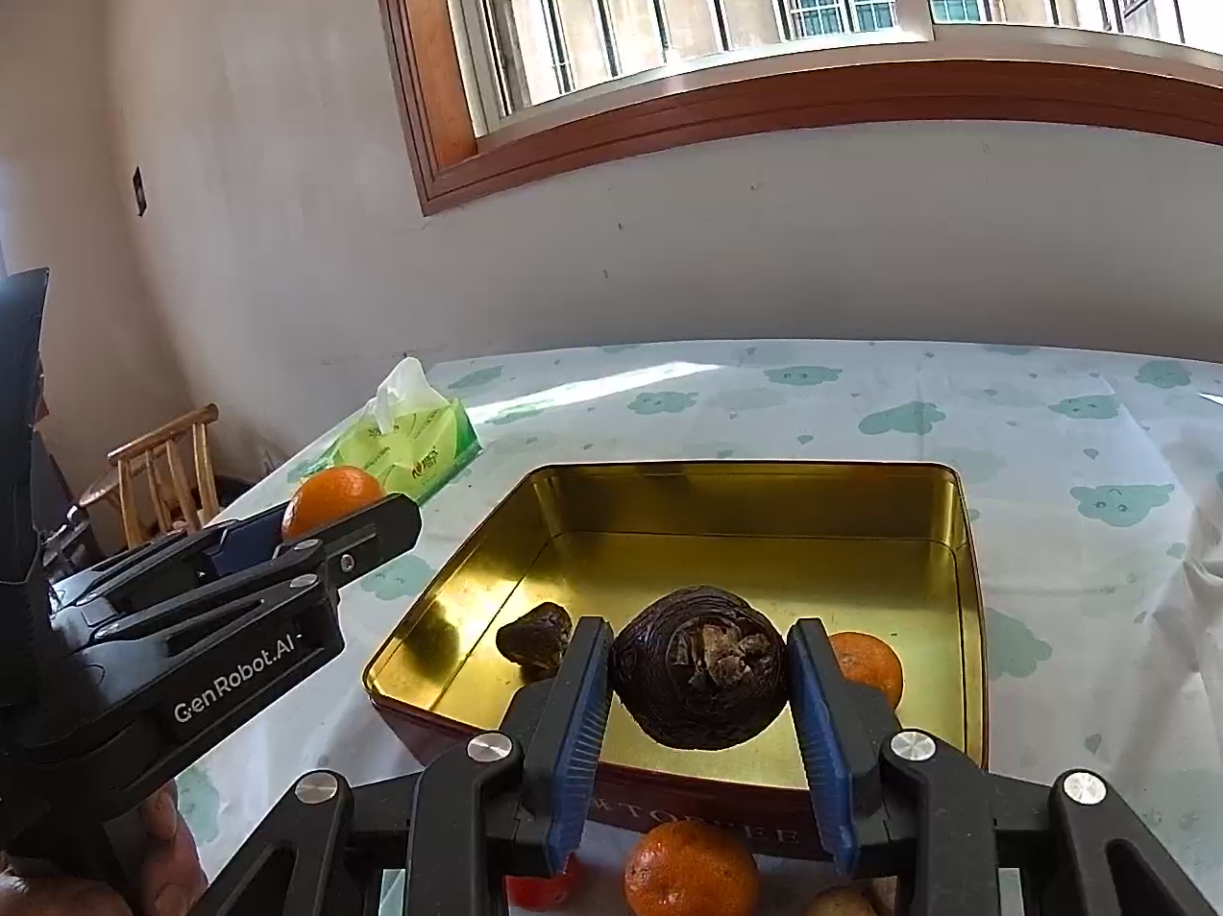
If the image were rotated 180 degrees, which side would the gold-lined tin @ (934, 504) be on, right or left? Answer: left
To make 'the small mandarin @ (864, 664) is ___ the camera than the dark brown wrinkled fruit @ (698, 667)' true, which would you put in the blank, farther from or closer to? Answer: farther from
